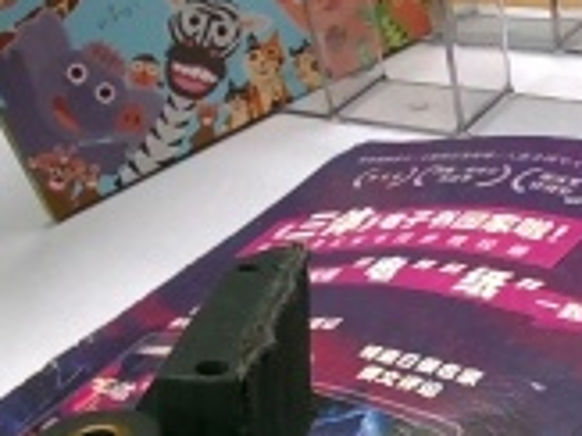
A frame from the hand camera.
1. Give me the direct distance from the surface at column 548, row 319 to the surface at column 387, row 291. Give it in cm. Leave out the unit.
4.8
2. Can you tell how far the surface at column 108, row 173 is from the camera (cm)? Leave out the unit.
38.9
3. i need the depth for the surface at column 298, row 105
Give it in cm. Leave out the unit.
43.3
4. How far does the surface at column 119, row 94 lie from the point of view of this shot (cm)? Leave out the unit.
38.5
